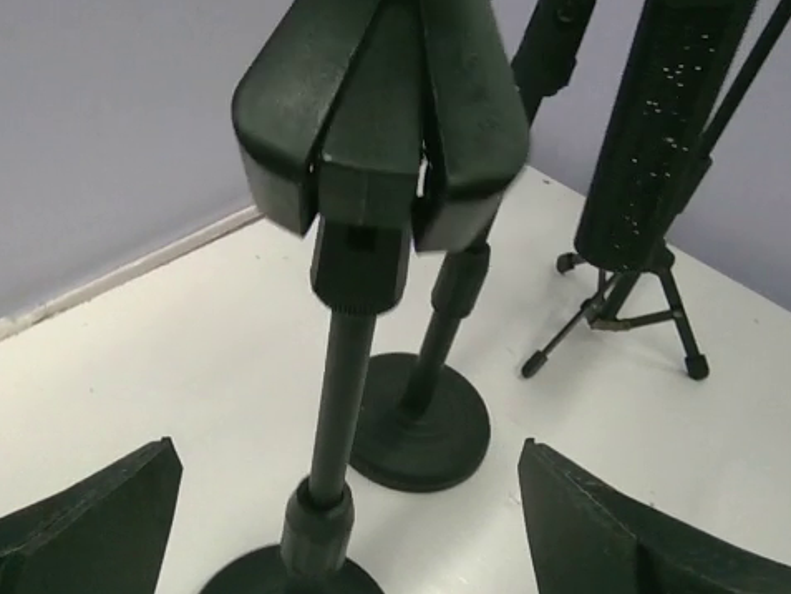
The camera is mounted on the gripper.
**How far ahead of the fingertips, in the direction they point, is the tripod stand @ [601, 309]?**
29.4 cm

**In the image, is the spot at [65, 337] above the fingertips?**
yep

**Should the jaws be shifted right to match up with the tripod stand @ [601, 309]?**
yep

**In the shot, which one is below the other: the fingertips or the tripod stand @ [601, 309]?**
the fingertips

